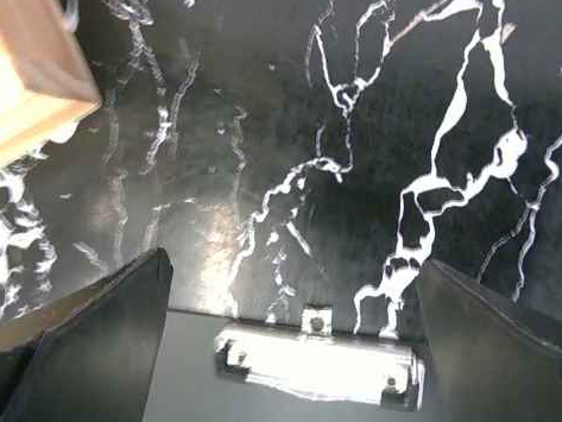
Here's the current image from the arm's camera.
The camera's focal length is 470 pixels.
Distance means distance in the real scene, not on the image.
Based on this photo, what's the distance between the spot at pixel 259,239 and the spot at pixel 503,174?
0.111 metres

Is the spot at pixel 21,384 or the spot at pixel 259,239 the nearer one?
the spot at pixel 21,384

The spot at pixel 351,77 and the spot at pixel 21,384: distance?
0.172 metres

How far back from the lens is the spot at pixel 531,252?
0.191 metres

